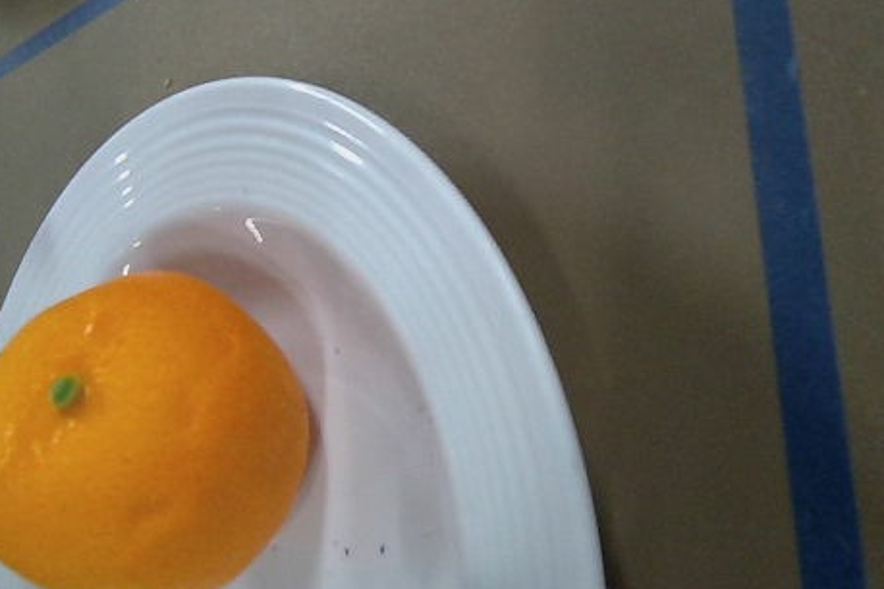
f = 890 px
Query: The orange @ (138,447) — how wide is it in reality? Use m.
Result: 0.070 meters
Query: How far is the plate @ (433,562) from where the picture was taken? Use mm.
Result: 187 millimeters
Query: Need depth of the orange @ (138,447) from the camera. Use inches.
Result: 7.0 inches
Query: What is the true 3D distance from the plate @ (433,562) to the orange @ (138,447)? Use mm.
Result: 65 millimeters
